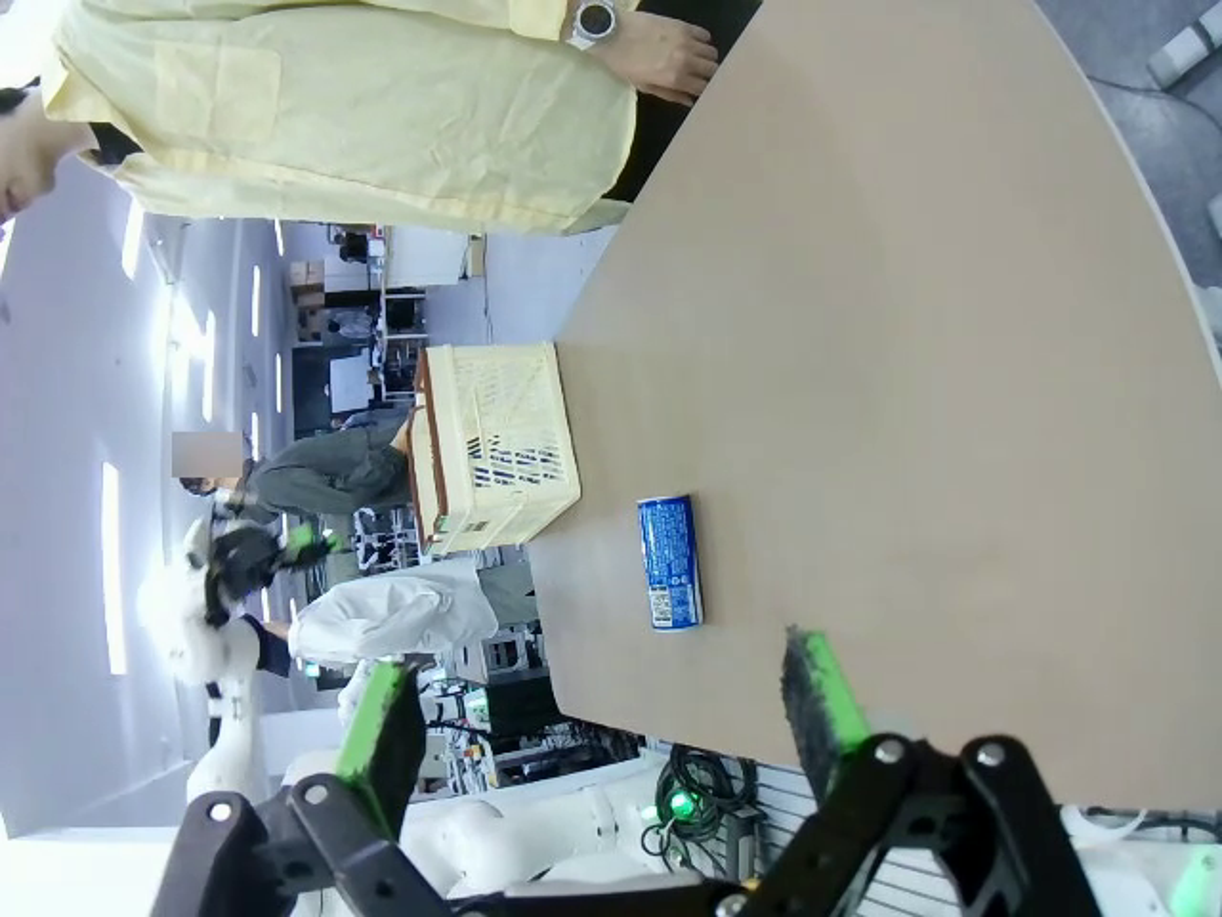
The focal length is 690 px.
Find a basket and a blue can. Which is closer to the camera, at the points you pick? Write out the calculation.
Basket: at (493, 467), depth ~ 95.1 cm
Blue can: at (669, 524), depth ~ 65.8 cm
Depths: 65.8 < 95.1
Answer: blue can
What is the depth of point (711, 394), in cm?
62.6
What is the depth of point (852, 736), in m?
0.107
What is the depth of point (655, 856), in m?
0.942
